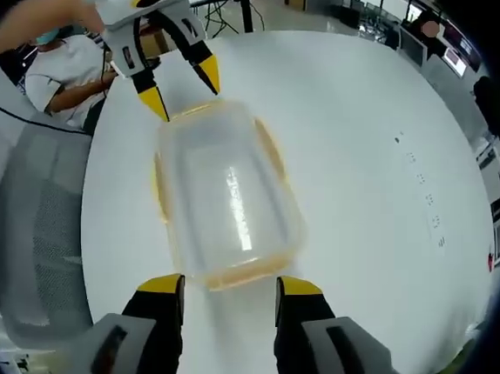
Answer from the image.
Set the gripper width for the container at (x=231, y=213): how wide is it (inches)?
6.4in
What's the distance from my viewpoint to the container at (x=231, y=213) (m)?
0.213m
